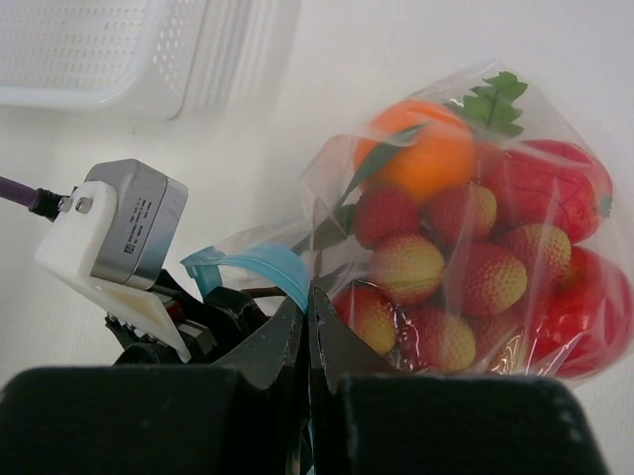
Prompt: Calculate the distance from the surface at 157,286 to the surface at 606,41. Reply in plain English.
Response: Somewhere around 14.5 inches.

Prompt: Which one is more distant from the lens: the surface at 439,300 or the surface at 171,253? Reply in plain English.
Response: The surface at 171,253, it's more distant.

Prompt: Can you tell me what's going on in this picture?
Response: A dark gripper is at the edge of a clear bag of colourful fruit on a white surface, with a white basket and a small camera-like device nearby.

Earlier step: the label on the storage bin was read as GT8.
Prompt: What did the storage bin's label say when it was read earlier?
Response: The storage bin's label read GT8.

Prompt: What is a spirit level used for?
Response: A spirit level is used to check whether a surface is perfectly horizontal or vertical.

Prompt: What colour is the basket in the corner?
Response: White

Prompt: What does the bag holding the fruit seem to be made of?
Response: Clear, thin plastic

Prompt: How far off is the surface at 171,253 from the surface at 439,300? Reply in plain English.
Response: My estimate is 9.4 inches.

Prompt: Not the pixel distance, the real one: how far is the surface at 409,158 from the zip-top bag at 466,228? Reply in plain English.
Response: Around 2.2 inches, point to point.

